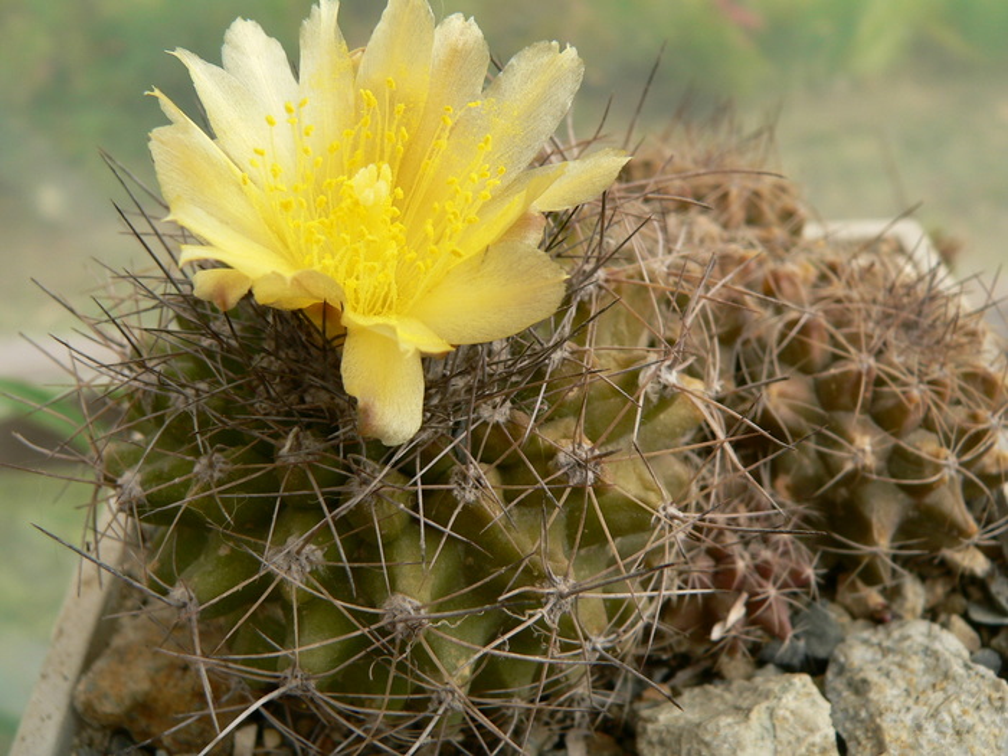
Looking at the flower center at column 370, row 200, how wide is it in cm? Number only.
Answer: 1.9
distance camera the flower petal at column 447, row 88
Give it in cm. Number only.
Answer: 14.7
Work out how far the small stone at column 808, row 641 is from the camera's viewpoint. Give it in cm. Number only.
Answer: 18.3
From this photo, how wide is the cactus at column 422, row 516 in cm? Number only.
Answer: 5.2
